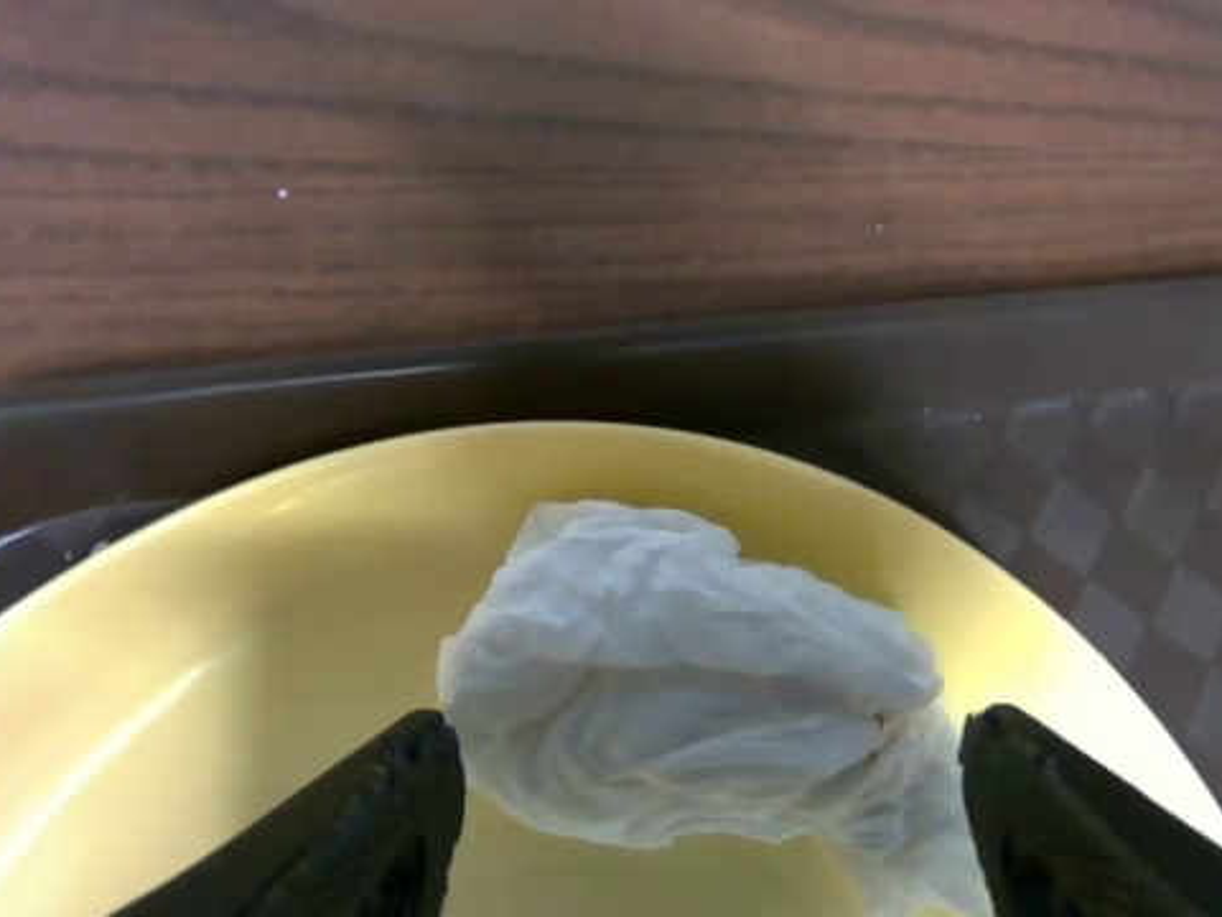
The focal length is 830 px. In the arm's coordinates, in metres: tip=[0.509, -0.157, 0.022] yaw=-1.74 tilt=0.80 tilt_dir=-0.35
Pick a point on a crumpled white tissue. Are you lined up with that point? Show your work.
Crumpled white tissue: at (678, 673)
Going straight down, the gripper lands at: (698, 752)
Offset right in the picture ≈ -0.003 m
Offset up in the picture ≈ 0.009 m
Picture right, in the arm's axes = (cos(yaw), sin(yaw)) = (cos(-1.74), sin(-1.74)) = (-0.168, -0.986)
Picture up, in the arm's axes = (-sin(yaw), cos(yaw)) = (0.986, -0.168)
Move = offset right × picture right + offset up × picture up = -0.003 × (-0.168, -0.986) + 0.009 × (0.986, -0.168) = (0.009, 0.001) m
New position = tip + move = (0.509, -0.157) + (0.009, 0.001) = (0.518, -0.156) m
Length of the move = √(0.009² + 0.001²) = 0.009 m
Lined up (within 0.02 m)? 0.009 < 0.02, so yes
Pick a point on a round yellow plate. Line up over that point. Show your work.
Round yellow plate: at (220, 666)
Going straight down, the gripper lands at: (698, 752)
Offset right in the picture ≈ -0.060 m
Offset up in the picture ≈ 0.010 m
Picture right, in the arm's axes = (cos(yaw), sin(yaw)) = (cos(-1.74), sin(-1.74)) = (-0.168, -0.986)
Picture up, in the arm's axes = (-sin(yaw), cos(yaw)) = (0.986, -0.168)
Move = offset right × picture right + offset up × picture up = -0.060 × (-0.168, -0.986) + 0.010 × (0.986, -0.168) = (0.020, 0.057) m
New position = tip + move = (0.509, -0.157) + (0.020, 0.057) = (0.529, -0.100) m
Length of the move = √(0.020² + 0.057²) = 0.060 m
Already lined up (within 0.02 m)? 0.060 ≥ 0.02, so no
